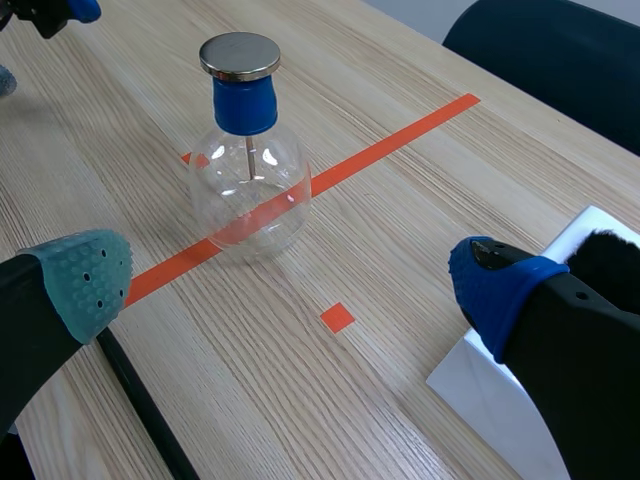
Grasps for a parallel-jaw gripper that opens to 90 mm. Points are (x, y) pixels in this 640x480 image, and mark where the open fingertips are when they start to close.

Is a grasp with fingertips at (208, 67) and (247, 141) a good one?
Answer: Yes

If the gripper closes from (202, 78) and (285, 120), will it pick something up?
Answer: Yes

